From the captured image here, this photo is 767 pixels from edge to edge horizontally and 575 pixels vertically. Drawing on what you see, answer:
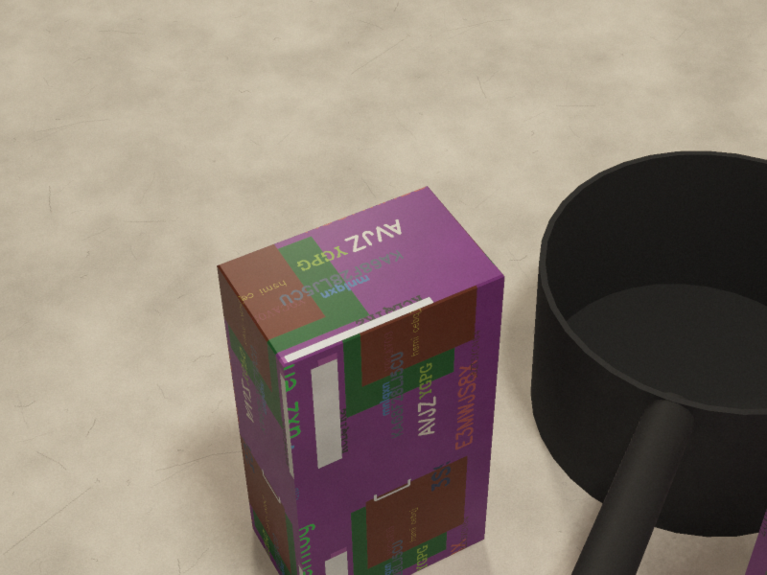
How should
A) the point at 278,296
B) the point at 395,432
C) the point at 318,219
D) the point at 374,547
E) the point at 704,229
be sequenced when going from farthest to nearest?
the point at 318,219
the point at 704,229
the point at 374,547
the point at 395,432
the point at 278,296

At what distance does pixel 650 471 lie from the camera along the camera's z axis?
1.801ft

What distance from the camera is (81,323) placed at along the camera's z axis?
74.7 cm

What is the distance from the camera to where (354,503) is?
1.876 ft

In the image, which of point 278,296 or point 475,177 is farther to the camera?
point 475,177

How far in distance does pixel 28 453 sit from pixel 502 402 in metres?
0.240

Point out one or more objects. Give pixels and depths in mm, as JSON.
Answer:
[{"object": "box", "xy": [366, 388], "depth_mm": 524}]

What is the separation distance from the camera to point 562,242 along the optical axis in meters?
0.685

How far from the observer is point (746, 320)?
73.9cm

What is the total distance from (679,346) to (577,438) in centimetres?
11.0

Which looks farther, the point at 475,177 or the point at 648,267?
the point at 475,177

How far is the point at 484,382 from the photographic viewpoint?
1.842ft

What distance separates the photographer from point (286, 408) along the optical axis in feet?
1.670

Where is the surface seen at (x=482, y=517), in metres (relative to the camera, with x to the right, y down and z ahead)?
(0.046, 0.105, 0.634)

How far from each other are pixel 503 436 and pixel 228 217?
0.221 meters

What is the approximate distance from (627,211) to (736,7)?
0.302 metres

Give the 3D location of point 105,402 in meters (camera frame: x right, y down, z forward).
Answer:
(-0.142, 0.059, 0.709)

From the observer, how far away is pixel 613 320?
740 millimetres
